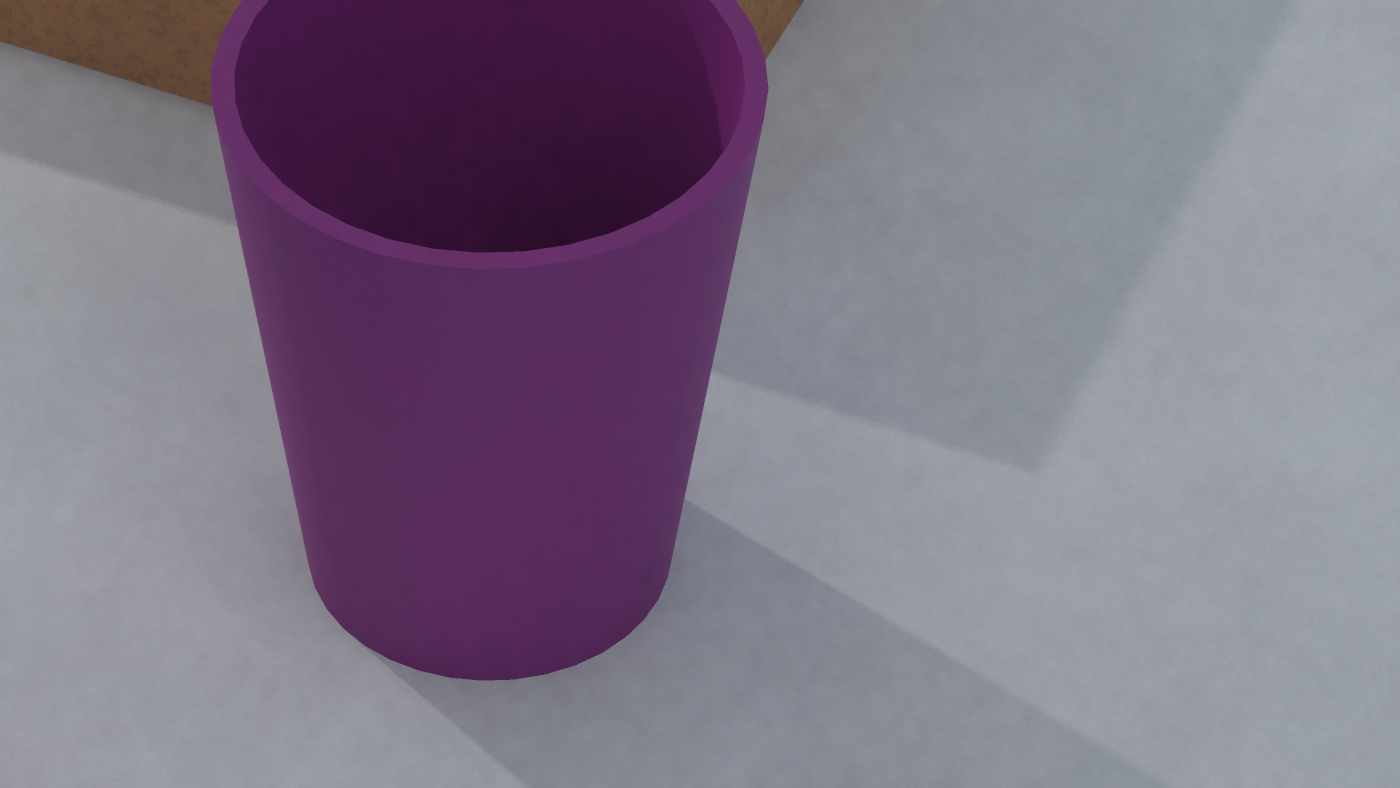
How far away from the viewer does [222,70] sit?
2.657 feet

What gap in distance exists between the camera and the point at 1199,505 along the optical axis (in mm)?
878

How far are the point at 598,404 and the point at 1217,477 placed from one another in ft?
0.369

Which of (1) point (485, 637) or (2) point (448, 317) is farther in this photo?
(1) point (485, 637)

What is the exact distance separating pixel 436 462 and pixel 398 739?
4.7 cm

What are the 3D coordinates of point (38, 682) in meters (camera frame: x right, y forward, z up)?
(-0.089, 0.849, -0.039)

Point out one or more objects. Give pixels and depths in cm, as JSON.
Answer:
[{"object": "cup", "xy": [489, 375], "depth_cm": 80.0}]

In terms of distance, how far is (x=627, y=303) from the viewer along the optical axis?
79.7cm

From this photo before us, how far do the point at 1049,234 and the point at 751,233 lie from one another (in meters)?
0.043

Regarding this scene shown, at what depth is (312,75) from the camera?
834 mm

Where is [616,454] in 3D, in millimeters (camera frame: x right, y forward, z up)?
(-11, 821, -8)

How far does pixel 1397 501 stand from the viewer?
34.64 inches

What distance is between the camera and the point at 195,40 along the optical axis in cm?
92.5

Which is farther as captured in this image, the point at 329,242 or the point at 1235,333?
the point at 1235,333

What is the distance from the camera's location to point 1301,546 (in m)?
0.873

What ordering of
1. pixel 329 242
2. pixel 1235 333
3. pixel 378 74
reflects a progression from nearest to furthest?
pixel 329 242, pixel 378 74, pixel 1235 333

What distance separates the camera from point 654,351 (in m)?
0.810

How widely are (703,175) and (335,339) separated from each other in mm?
60
